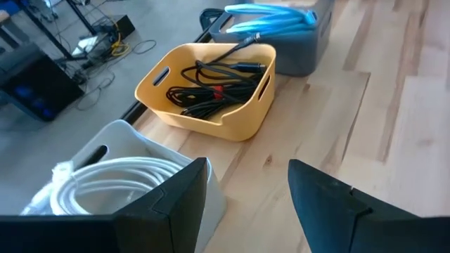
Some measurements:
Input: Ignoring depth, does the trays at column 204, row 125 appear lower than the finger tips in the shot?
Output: no
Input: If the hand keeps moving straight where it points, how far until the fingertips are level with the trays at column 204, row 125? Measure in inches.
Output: 8.6 in
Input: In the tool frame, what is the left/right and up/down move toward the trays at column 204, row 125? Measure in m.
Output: 0.044 m left and 0.053 m down
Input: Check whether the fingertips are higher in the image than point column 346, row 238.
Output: yes
